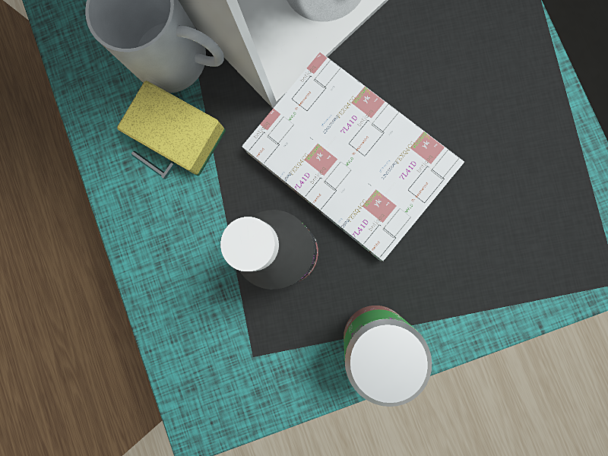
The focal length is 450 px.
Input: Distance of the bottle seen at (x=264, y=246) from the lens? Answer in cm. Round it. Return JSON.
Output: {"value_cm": 25}
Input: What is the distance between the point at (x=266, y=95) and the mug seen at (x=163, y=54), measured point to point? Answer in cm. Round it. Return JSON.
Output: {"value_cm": 10}
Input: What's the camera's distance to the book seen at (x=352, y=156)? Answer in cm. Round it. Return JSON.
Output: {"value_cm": 45}
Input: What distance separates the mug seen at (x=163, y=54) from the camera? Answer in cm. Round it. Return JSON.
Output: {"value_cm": 43}
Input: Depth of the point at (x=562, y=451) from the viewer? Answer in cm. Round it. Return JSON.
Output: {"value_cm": 121}
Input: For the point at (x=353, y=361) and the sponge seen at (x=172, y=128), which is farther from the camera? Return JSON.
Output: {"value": "sponge seen at (x=172, y=128)"}
